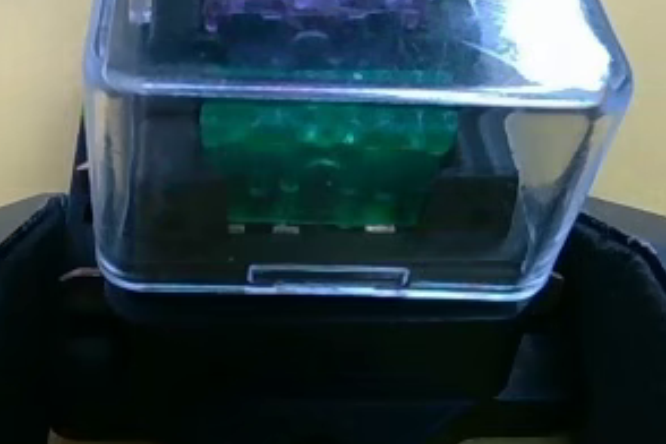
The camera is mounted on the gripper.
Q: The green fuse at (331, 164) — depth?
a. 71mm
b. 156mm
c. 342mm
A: a. 71mm
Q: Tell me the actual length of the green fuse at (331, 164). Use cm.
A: 1.8cm
